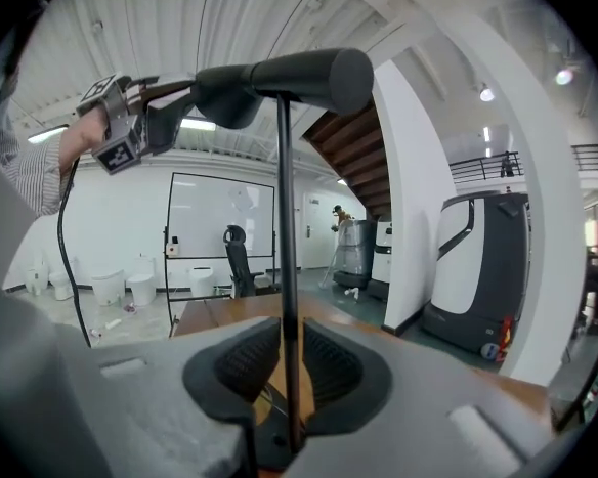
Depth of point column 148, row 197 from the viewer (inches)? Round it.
85 inches
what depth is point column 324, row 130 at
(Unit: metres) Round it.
2.10 metres
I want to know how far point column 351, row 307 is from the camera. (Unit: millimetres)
1633 millimetres
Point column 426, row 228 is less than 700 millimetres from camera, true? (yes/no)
no
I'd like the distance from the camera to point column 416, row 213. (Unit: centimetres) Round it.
105 centimetres
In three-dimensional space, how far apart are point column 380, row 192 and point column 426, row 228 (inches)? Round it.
66 inches
